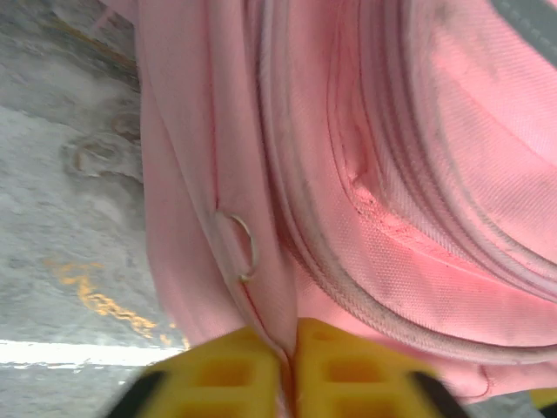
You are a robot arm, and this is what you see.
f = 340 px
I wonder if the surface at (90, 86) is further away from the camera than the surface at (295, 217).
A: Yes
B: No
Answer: A
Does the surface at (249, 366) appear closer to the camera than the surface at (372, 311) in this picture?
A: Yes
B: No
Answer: A
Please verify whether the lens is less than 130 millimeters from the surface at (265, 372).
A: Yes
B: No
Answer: A
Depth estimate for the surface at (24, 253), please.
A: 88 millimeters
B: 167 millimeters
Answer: B
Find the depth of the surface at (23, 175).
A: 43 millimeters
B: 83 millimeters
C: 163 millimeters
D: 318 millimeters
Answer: C
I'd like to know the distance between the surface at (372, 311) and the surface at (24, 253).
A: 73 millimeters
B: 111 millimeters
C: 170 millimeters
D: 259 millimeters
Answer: C
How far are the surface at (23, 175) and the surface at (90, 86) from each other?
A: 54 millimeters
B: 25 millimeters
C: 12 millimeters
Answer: A
